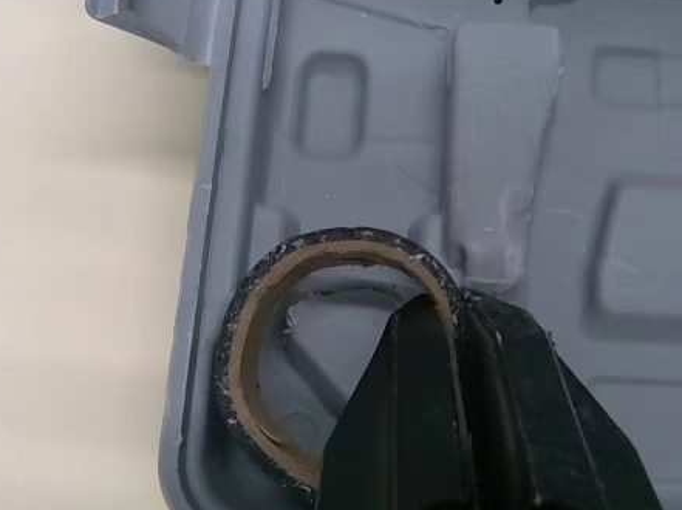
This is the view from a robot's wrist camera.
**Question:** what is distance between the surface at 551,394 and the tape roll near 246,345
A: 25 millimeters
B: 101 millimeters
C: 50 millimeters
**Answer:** C

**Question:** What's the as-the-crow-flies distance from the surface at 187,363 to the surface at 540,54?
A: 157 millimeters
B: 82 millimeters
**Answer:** B

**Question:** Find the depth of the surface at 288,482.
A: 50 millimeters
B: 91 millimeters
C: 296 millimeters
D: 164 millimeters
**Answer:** B

